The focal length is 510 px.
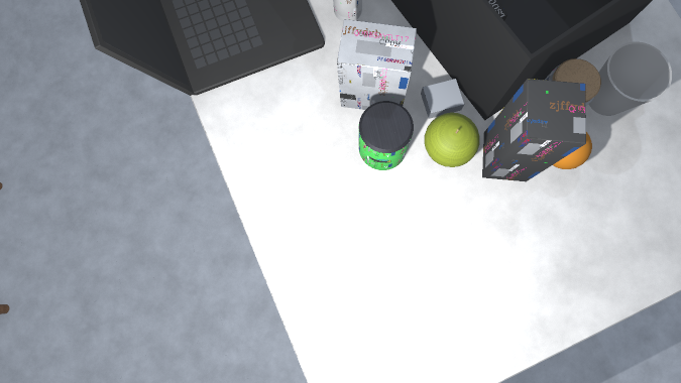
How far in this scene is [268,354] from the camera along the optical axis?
1513 mm

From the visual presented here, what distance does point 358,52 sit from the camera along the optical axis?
2.104 ft

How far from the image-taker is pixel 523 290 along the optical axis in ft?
2.421

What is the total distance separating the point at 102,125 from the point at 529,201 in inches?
55.24

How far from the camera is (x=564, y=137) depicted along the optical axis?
56.1 cm

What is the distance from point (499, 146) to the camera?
2.224 feet

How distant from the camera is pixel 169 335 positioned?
5.031 ft

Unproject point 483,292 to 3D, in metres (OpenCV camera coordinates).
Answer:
(0.208, 0.147, 0.740)

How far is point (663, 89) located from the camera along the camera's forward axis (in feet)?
2.265

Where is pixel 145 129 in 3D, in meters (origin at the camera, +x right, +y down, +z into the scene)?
(-0.625, -0.201, 1.654)

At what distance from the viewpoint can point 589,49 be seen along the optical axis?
0.803m

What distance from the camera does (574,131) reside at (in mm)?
562

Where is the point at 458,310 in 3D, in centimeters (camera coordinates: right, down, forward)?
(17.0, 17.2, 73.6)
